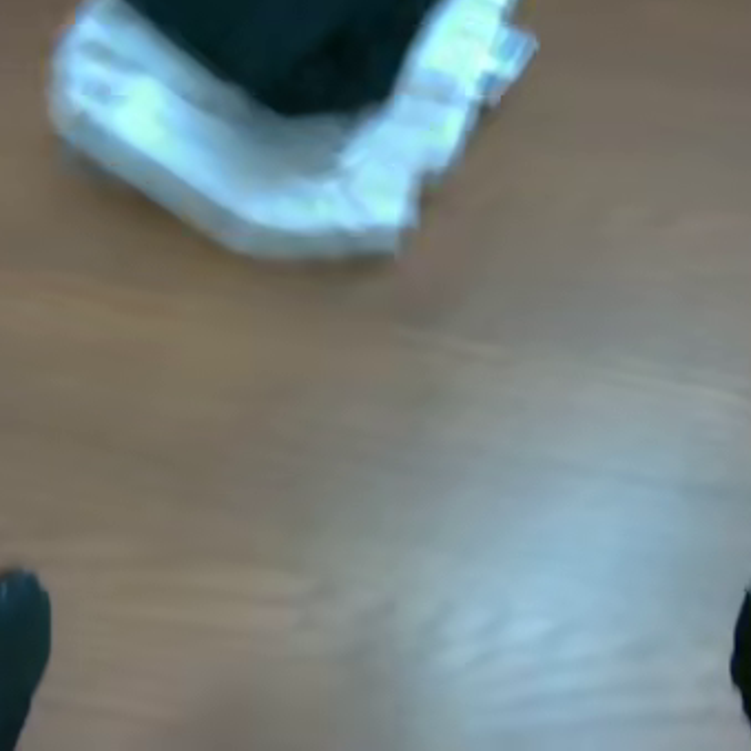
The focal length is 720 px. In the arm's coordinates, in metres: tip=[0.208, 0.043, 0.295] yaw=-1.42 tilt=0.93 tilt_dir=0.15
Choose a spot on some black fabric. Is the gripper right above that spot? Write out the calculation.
Black fabric: at (297, 23)
Going straight down, the gripper lands at: (386, 689)
Offset right in the picture ≈ -0.056 m
Offset up in the picture ≈ 0.326 m
Picture right, in the arm's axes = (cos(yaw), sin(yaw)) = (cos(-1.42), sin(-1.42)) = (0.150, -0.989)
Picture up, in the arm's axes = (-sin(yaw), cos(yaw)) = (0.989, 0.150)
Move = offset right × picture right + offset up × picture up = -0.056 × (0.150, -0.989) + 0.326 × (0.989, 0.150) = (0.314, 0.104) m
Goal = tip + move = (0.208, 0.043) + (0.314, 0.104) = (0.522, 0.147) m
Length of the move = √(0.314² + 0.104²) = 0.331 m
Lined up (within 0.02 m)? 0.331 ≥ 0.02, so no
